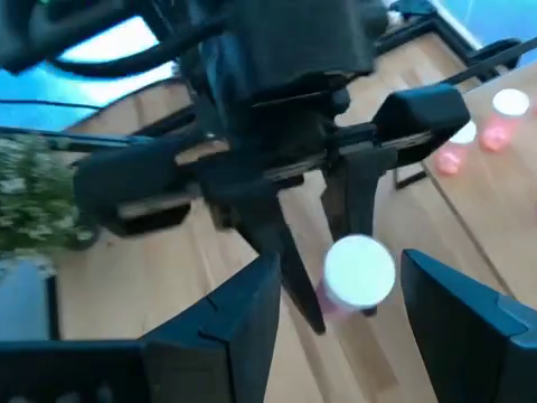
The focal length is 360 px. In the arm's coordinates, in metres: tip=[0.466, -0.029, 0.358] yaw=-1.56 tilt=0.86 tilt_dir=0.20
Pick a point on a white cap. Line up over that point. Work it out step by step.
White cap: pixel (358, 275)
Spot straight below the gripper: (355, 282)
Gap right in the image ~ 0.001 m
Gap up in the image ~ 0.002 m
Image right, in the arm's axes = (cos(yaw), sin(yaw)) = (cos(-1.56), sin(-1.56)) = (0.011, -1.000)
Image up, in the arm's axes = (-sin(yaw), cos(yaw)) = (1.000, 0.011)
Move = gap right * image right + gap up * image up = 0.001 * (0.011, -1.000) + 0.002 * (1.000, 0.011) = (0.002, -0.001) m
Goal = tip + move = (0.466, -0.029) + (0.002, -0.001) = (0.468, -0.030) m
Length of the move = sqrt(0.002**2 + (-0.001)**2) = 0.002 m
Lined up to begin with (within 0.02 m)? 0.002 < 0.02, so yes
